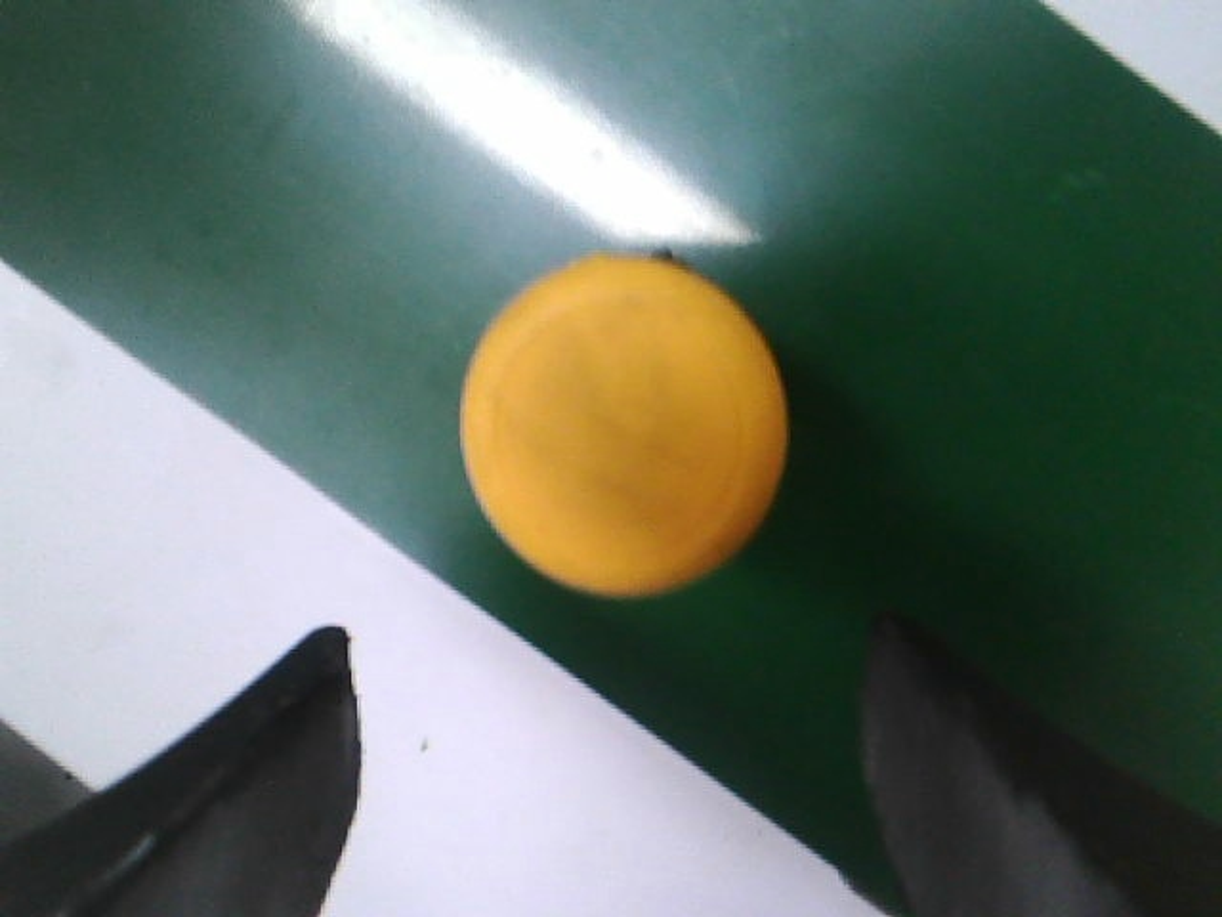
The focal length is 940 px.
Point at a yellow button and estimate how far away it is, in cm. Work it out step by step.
Position in the image: (625, 430)
Opposite edges: (623, 256), (623, 595)
Apparent size = 595 − 256 = 339 px
Actual size ≈ 4.6 cm
Depth = focal length × actual size / apparent size = 940 × 4.6 / 339 = 12.8 cm
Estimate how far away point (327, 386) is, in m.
0.19
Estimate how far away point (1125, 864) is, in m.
0.07
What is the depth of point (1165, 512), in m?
0.17
